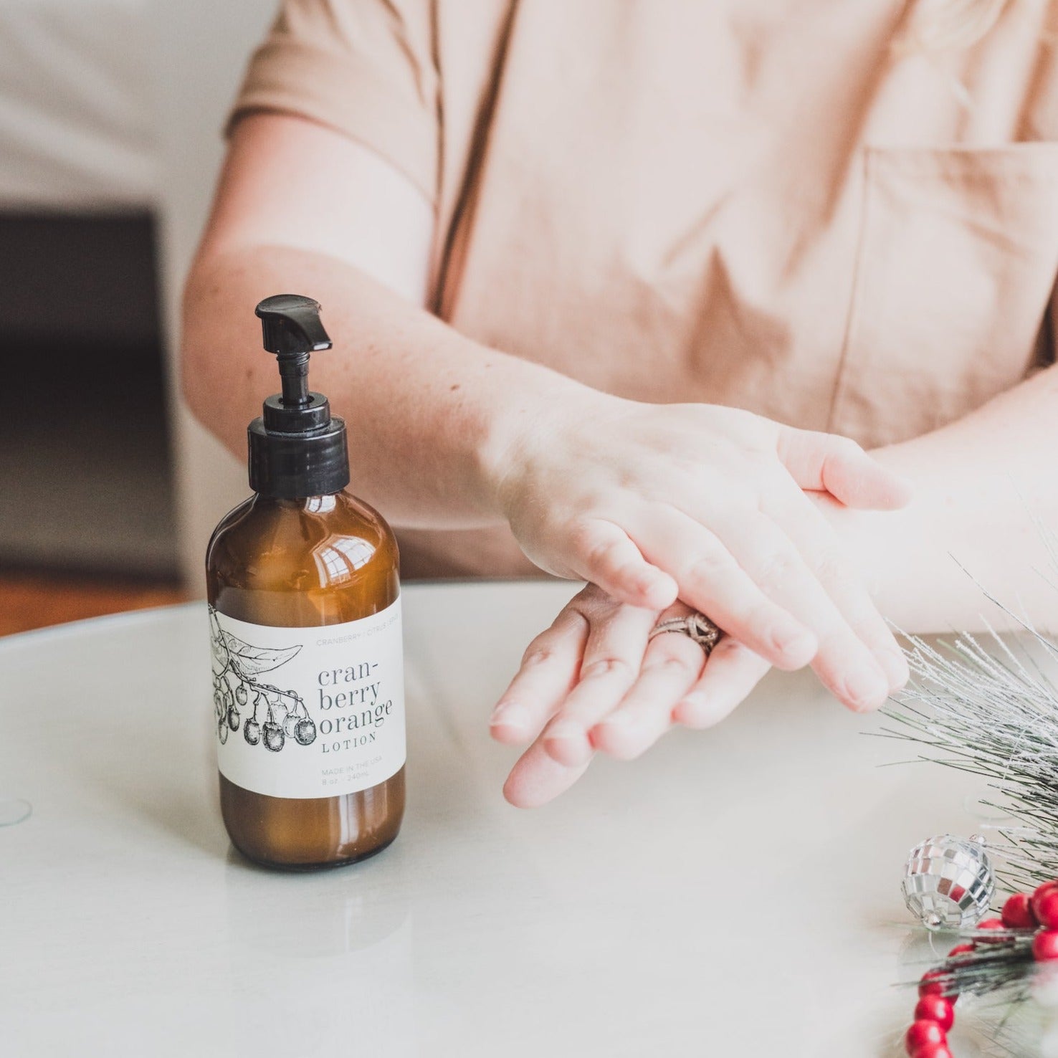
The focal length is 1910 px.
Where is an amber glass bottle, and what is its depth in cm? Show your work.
Location: (304, 634)
Opposite edges: (291, 295), (317, 866)
Size in pixels = √((317 - 291)² + (866 - 295)²) = 572 px
Real size ≈ 17.6 cm
Distance from the camera = focal length × real size / size in pixels = 1910 × 17.6 / 572 = 58.8 cm
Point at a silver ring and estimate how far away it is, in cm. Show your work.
Location: (692, 629)
Opposite edges: (654, 626), (722, 635)
Size in pixels = √((722 - 654)² + (635 - 626)²) = 69 px
Real size ≈ 2.3 cm
Distance from the camera = focal length × real size / size in pixels = 1910 × 2.3 / 69 = 63.7 cm
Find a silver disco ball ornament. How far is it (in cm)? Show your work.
Location: (949, 882)
Opposite edges: (938, 928), (958, 838)
Size in pixels = √((958 - 938)² + (928 - 838)²) = 92 px
Real size ≈ 2.8 cm
Distance from the camera = focal length × real size / size in pixels = 1910 × 2.8 / 92 = 58.1 cm
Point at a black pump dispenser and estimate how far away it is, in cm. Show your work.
Location: (297, 411)
Opposite edges: (290, 294), (300, 497)
Size in pixels = √((300 - 290)² + (497 - 294)²) = 203 px
Real size ≈ 6.1 cm
Distance from the camera = focal length × real size / size in pixels = 1910 × 6.1 / 203 = 57.4 cm
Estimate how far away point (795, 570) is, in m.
0.62
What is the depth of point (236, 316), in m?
0.81
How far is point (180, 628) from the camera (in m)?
0.79
